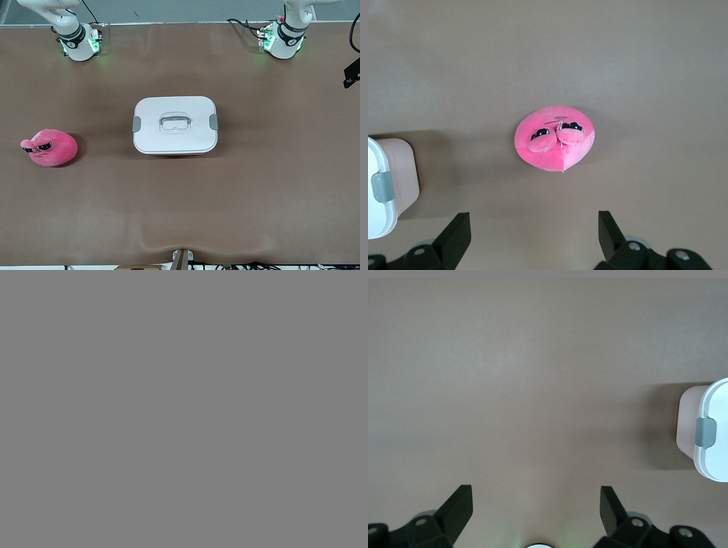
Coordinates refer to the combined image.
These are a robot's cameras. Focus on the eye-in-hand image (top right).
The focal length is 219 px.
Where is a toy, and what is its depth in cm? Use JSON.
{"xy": [556, 143], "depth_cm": 44.1}
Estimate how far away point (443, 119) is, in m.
0.596
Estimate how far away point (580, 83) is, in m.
0.571
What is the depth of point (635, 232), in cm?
63.1
